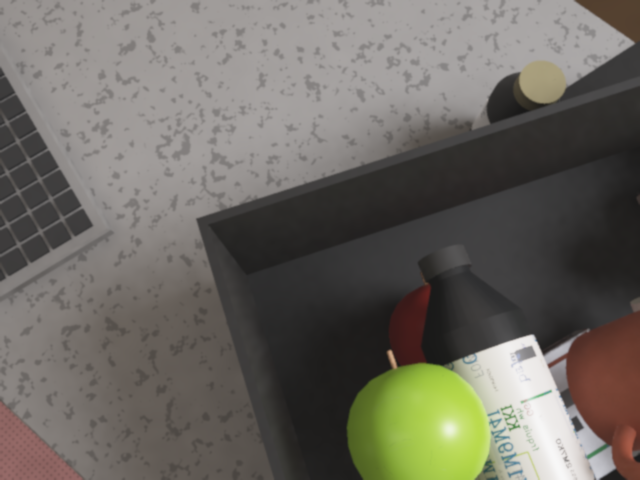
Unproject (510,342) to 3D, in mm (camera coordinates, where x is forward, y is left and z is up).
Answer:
(341, -103, -56)

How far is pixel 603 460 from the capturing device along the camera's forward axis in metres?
0.434

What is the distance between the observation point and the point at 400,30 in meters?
0.539

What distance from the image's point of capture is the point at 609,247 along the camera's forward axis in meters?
0.493

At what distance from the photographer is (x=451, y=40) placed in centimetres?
53.7

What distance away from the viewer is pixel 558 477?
1.048ft

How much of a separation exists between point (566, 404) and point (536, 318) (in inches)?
2.70

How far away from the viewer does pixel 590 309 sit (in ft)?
1.584

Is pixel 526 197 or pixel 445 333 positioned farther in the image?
pixel 526 197

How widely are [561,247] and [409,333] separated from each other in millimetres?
161

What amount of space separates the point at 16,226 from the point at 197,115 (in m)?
0.166

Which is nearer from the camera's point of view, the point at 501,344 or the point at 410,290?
the point at 501,344

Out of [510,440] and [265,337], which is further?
[265,337]

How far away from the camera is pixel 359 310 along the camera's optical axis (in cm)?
48.4

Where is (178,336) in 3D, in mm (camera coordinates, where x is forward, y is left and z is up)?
(485, 109, -74)

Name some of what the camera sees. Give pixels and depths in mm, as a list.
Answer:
- bottle (499, 373): 335 mm

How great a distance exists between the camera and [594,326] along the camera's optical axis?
1.575 ft

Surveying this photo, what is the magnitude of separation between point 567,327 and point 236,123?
1.012 feet
